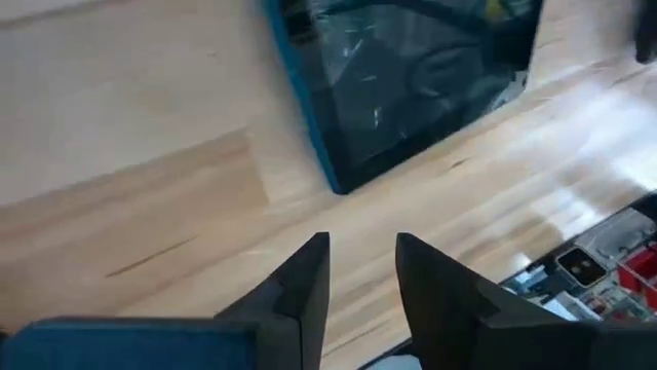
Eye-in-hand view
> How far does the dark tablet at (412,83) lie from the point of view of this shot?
5.7 inches.
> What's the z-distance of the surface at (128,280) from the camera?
5.9 inches.
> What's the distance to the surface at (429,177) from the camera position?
7.9 inches.
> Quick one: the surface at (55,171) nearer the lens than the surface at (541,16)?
Yes.
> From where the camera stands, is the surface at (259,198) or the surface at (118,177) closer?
The surface at (118,177).
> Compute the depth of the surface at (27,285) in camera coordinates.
5.1 inches.
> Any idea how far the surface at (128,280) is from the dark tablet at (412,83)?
6.1 inches.
